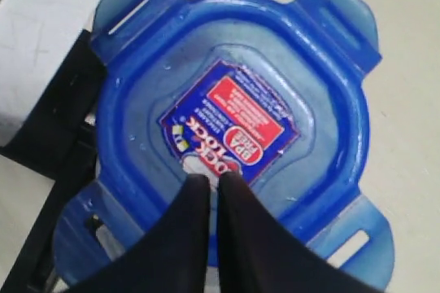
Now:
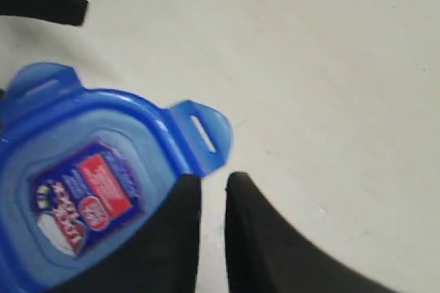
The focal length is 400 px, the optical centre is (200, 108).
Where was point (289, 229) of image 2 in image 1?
on the gripper
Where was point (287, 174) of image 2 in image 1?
[413, 139]
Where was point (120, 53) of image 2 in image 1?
hidden
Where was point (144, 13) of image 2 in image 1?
out of view
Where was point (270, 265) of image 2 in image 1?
on the gripper
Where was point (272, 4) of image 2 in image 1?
out of view
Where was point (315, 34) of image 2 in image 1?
out of view
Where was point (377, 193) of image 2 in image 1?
out of view
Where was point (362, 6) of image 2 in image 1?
out of view
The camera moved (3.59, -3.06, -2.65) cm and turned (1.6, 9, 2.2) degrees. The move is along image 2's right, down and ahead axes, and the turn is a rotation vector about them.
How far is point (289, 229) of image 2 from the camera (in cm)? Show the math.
In image 1: it moves with the camera, so can't triangulate
Depth by eye ≈ 8.2 cm
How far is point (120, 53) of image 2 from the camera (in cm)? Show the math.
In image 1: hidden, so can't triangulate
Depth by eye ≈ 36.6 cm
